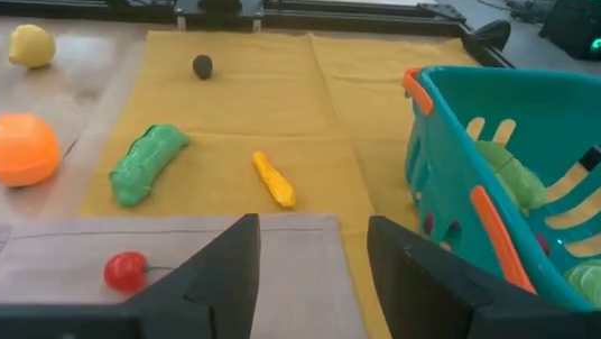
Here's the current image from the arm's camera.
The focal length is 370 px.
If you pull the red berry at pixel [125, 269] toward the centre of the photo, on which side of it are you, left or right?
right
Suppose a sheet of paper hides the photo's left half. Would most of the red berry be hidden?
yes
If the centre marker had to be moved to sit on the teal basket at pixel [571, 110], should the marker go right or left?
right
